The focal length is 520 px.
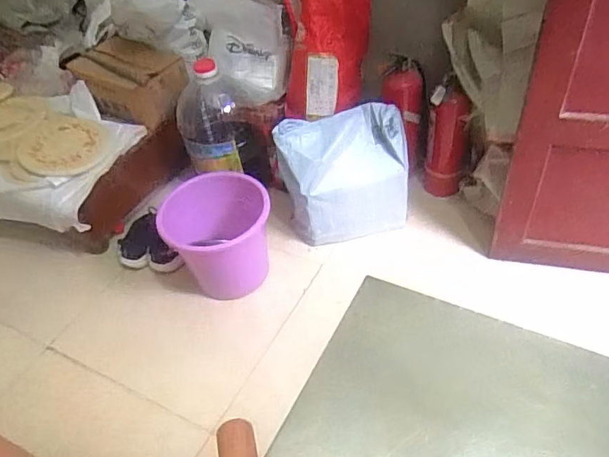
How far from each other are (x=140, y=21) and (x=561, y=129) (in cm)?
130.9

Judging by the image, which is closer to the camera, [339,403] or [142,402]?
[339,403]

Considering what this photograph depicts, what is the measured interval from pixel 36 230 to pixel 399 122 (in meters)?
1.273

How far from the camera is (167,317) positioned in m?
1.566

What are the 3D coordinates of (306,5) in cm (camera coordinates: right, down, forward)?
(0.7, -65.0, 150.4)

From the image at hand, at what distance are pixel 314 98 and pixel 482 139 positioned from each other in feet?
1.777

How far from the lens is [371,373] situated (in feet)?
1.753

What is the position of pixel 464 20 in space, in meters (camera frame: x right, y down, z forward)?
(0.418, -0.543, 1.329)

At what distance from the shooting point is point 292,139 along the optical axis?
1490 millimetres

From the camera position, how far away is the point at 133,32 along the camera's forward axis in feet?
5.729

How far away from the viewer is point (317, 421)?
508mm

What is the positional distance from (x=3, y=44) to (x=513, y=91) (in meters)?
1.792

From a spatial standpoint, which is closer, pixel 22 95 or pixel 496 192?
pixel 496 192

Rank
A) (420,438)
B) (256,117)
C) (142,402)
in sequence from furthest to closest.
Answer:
(256,117) > (142,402) > (420,438)

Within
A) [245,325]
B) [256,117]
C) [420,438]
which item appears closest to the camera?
[420,438]

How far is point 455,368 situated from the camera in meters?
0.523

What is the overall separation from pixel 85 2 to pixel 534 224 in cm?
190.8

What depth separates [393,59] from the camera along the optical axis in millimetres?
1515

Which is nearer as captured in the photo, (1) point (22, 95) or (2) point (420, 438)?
(2) point (420, 438)

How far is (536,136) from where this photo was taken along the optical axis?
3.949 feet

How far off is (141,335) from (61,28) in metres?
1.197

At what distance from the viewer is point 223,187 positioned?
156.8cm

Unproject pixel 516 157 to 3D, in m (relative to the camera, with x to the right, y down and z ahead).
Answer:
(0.538, -0.180, 1.282)
